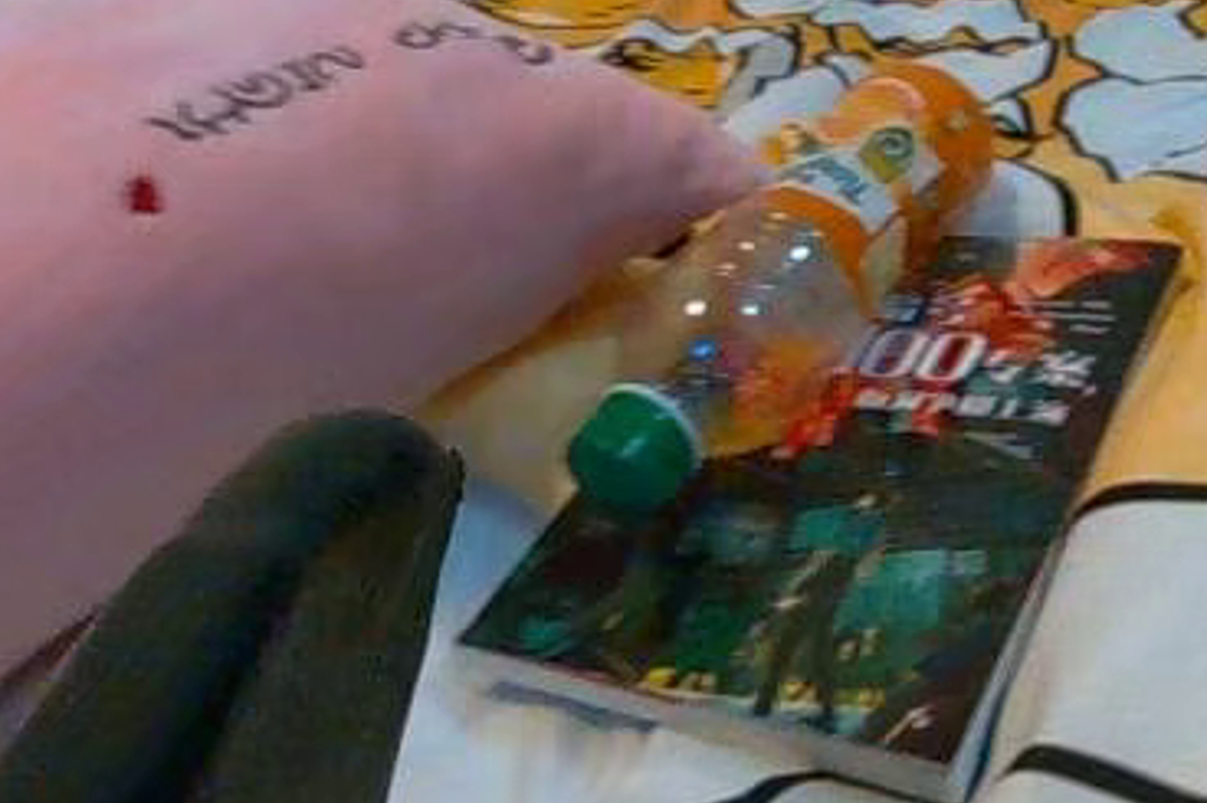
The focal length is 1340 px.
<question>Is the book most distant from the left or right edge of the photo?</question>
<answer>left</answer>
<question>Measuring distance in pixels from the image's bottom edge, which of the plastic juice bottle at (775, 286) or the book is closer?</question>
<answer>the book</answer>
<question>Would a gripper entering from the right border of the photo reach the soft pink pillow at (106, 221) sooner than one entering from the left border?</question>
<answer>no</answer>
<question>Suppose you trimmed away the right half of the picture. Would most of the book remain?</question>
<answer>no</answer>
